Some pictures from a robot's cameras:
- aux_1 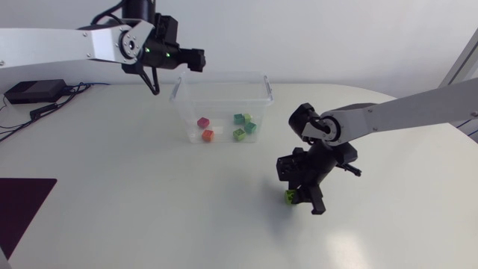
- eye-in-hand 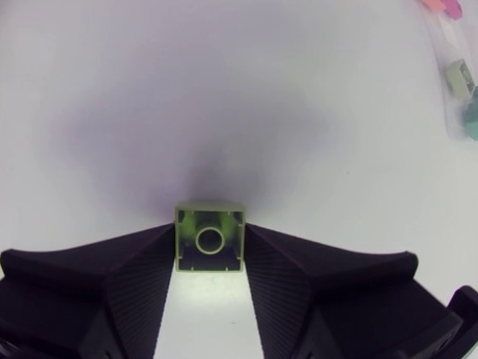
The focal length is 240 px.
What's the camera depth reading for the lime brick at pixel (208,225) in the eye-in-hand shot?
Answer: Roughly 3.8 in
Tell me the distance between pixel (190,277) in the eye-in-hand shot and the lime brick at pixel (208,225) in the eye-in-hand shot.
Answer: Roughly 2.0 in
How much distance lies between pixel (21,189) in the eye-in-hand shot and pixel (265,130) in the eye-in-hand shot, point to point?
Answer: Roughly 6.3 in
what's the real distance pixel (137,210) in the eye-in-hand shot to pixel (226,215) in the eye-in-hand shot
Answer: Roughly 2.1 in
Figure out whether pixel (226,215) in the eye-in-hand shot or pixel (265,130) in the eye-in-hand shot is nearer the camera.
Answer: Pixel (226,215) in the eye-in-hand shot
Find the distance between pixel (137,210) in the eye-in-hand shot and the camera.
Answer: Roughly 4.7 in
